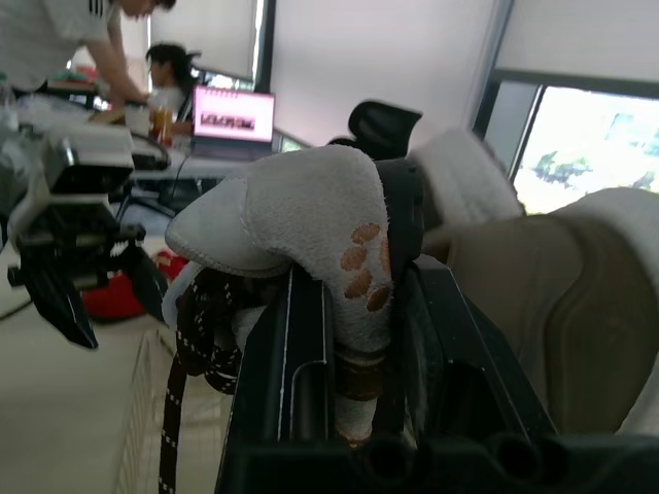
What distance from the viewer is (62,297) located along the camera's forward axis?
24.9 cm

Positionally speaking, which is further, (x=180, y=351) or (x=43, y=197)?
(x=43, y=197)

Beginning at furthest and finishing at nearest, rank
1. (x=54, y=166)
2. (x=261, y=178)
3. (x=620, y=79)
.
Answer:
(x=620, y=79) > (x=54, y=166) > (x=261, y=178)

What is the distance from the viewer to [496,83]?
40.92 inches

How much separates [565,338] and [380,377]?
51 mm

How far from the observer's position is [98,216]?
0.280 meters

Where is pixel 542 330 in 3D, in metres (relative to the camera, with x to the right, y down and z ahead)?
(0.056, 0.022, 0.103)

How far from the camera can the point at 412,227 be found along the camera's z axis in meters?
0.083

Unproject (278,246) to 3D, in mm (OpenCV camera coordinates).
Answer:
(-9, 0, 78)

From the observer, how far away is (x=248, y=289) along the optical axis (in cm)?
10.1

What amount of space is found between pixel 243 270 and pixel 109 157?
215 millimetres

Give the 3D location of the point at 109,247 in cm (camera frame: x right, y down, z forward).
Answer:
(-15.2, 0.1, 28.4)

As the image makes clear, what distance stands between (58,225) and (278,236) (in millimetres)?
249

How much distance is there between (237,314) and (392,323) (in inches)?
1.78

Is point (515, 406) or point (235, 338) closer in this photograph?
point (515, 406)

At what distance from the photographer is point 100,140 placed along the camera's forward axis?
25.6cm

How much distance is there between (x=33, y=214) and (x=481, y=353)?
0.962ft

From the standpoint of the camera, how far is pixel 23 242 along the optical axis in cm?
25.7

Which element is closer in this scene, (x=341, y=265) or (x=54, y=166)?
(x=341, y=265)

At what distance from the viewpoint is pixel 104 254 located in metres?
0.286

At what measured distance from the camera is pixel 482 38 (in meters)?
1.032

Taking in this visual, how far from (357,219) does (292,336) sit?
0.99 inches

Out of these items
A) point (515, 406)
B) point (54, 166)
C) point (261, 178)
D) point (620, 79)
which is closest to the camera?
point (515, 406)
